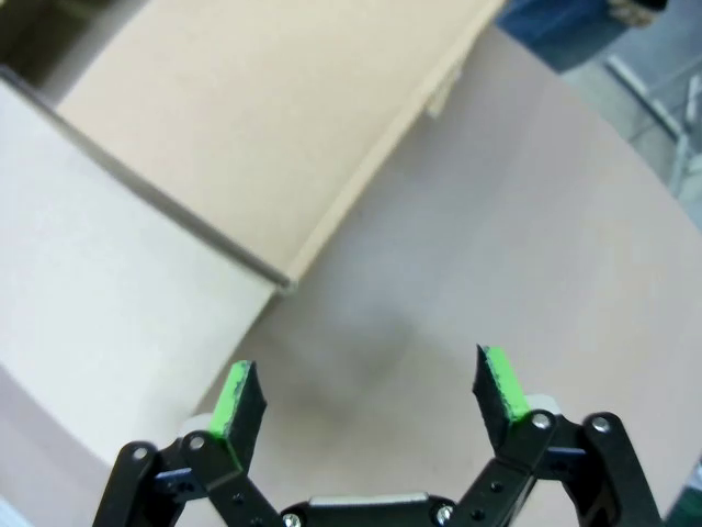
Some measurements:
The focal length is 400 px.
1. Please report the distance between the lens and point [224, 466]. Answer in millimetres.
86 mm.
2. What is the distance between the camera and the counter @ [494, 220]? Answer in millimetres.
269 mm.
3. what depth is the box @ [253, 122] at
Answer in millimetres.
142 mm.
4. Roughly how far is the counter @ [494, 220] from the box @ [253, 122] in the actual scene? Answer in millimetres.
188 mm.
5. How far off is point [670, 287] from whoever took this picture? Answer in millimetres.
284 mm.
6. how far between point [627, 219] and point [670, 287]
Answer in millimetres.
81 mm.
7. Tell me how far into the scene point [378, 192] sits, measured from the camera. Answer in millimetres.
262 mm.
